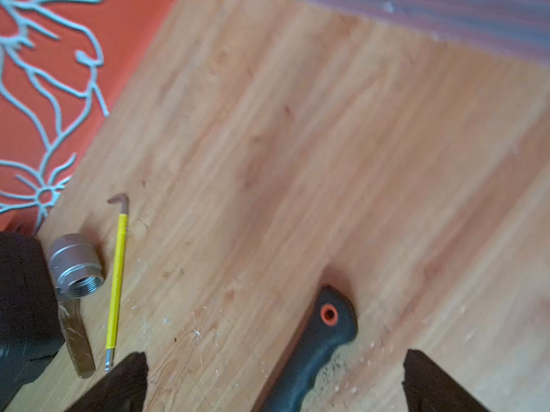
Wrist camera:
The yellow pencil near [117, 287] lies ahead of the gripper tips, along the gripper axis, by 18 centimetres.
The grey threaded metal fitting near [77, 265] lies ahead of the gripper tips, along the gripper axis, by 18 centimetres.
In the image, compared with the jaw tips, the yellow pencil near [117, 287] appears higher.
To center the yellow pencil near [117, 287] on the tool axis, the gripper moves 18 centimetres to the left and 12 centimetres down.
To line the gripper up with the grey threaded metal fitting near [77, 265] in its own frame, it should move 22 centimetres to the left and 10 centimetres down.
